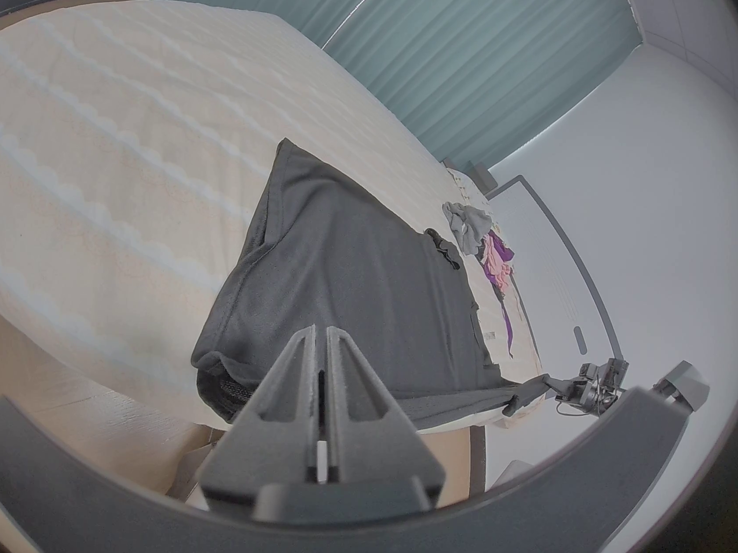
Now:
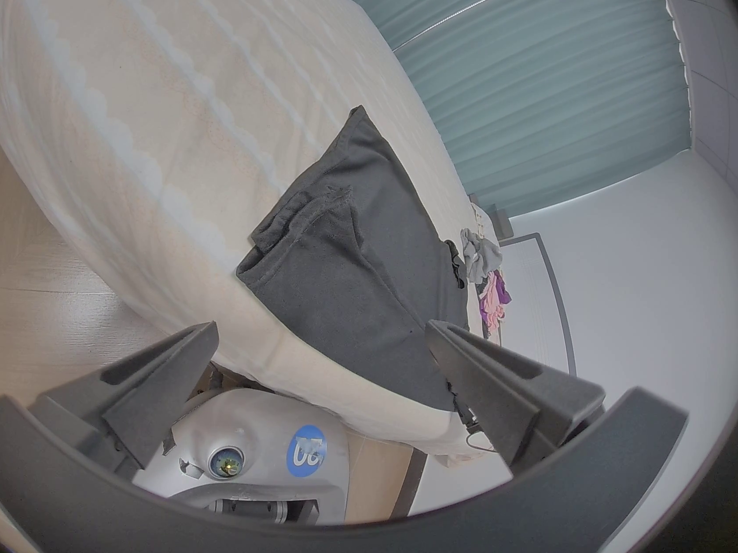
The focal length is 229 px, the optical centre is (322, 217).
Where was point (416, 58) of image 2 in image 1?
[349, 45]
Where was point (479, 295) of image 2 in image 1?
[480, 261]
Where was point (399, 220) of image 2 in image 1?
[363, 241]
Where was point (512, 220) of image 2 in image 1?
[492, 170]
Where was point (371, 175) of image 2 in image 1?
[317, 209]
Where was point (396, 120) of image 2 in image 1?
[337, 127]
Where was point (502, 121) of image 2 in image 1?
[451, 79]
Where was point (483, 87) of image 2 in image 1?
[422, 53]
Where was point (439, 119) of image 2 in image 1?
[389, 98]
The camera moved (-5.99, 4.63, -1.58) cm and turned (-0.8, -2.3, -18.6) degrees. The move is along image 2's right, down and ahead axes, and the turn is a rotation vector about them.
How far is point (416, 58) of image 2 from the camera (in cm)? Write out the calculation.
Same point in image 1: (349, 45)
Lens distortion: too large to triangulate
Depth ≈ 129.0 cm
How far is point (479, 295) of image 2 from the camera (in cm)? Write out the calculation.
Same point in image 1: (480, 261)
Lens distortion: too large to triangulate
Depth ≈ 79.6 cm
